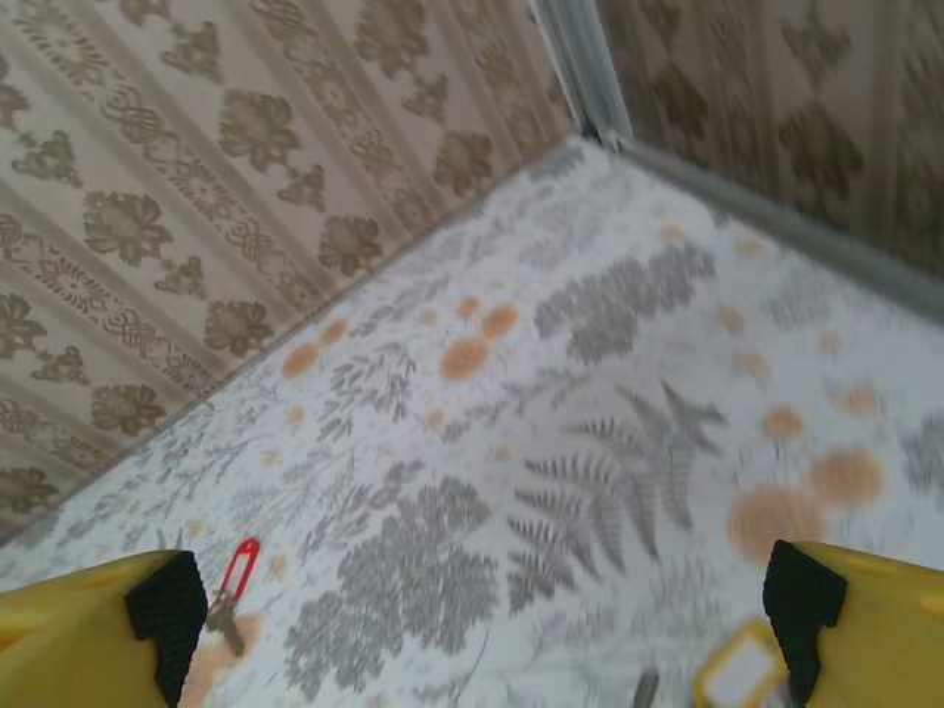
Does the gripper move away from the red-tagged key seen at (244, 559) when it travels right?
Yep
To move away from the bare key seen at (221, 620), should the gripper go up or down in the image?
up
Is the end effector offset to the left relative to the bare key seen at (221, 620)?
Nope
